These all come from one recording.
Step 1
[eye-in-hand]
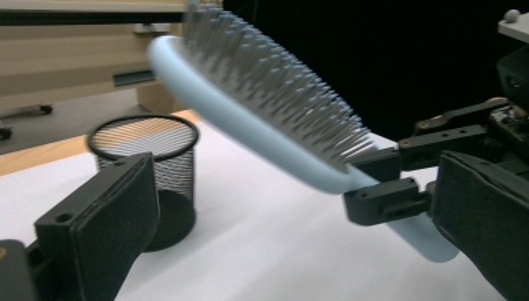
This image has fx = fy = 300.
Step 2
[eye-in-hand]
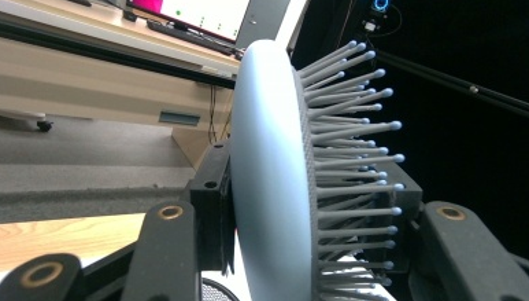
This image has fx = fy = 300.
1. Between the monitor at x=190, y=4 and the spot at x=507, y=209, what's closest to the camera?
the spot at x=507, y=209
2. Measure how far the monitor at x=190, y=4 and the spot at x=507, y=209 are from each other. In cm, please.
163.2 centimeters
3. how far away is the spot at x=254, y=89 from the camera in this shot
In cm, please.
7.7 centimeters
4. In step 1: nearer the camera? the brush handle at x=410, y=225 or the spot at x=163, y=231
the brush handle at x=410, y=225
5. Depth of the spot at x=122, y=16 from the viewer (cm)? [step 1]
102.4 centimeters
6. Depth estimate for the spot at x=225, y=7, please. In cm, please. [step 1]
138.9 centimeters
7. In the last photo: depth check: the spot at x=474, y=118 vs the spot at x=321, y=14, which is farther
the spot at x=321, y=14
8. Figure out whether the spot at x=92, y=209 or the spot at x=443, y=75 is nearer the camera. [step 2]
the spot at x=443, y=75
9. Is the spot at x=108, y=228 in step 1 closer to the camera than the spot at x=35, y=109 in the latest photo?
yes
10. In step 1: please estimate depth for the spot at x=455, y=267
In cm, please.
28.2 centimeters
